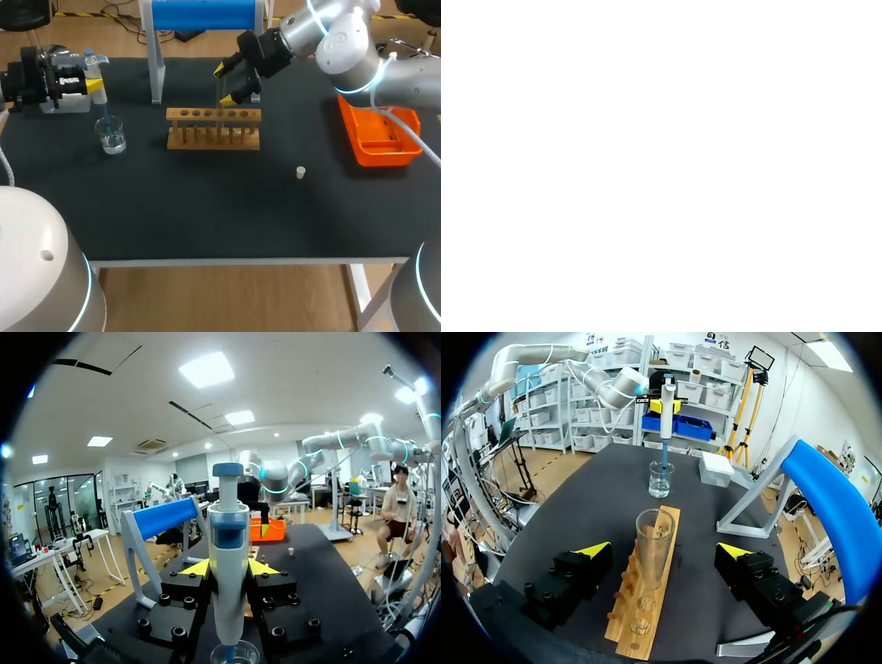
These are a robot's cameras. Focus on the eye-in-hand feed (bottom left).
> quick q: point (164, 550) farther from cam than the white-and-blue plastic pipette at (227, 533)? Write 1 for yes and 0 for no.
1
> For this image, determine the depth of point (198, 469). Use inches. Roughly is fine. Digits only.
240
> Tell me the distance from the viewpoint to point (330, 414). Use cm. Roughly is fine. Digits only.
245
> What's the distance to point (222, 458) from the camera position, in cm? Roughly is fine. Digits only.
577
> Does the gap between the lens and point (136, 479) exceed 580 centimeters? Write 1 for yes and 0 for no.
0
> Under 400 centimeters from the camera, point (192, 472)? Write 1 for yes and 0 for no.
0
